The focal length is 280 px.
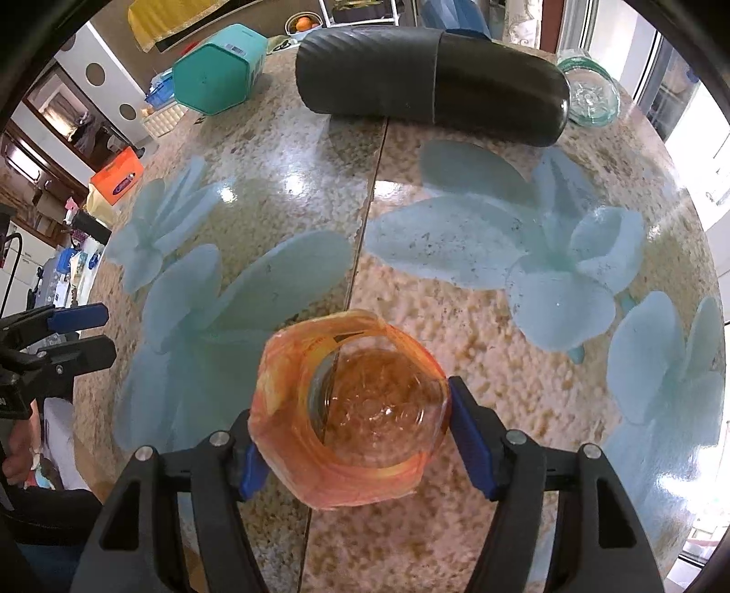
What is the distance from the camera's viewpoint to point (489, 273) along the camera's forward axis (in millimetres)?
134

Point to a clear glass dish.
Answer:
(591, 98)

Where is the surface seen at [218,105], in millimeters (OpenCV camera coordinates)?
(-181, -246, 232)

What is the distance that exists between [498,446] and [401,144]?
7.30 inches

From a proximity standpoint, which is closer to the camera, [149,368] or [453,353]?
[453,353]

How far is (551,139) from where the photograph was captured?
124 millimetres

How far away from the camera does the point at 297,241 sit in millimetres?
160

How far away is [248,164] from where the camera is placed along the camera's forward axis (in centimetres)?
19.2

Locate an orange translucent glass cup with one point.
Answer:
(351, 410)

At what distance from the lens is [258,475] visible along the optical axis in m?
0.072

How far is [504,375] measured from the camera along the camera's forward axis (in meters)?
0.120

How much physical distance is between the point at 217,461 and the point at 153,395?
0.474ft

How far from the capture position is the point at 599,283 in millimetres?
120

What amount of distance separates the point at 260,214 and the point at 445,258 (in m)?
0.124

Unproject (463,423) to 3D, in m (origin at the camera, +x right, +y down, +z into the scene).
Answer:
(0.034, 0.040, 0.090)

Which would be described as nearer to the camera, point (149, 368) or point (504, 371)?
point (504, 371)

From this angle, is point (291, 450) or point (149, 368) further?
point (149, 368)

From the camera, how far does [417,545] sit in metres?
0.102

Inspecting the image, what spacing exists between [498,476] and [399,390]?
0.069 meters
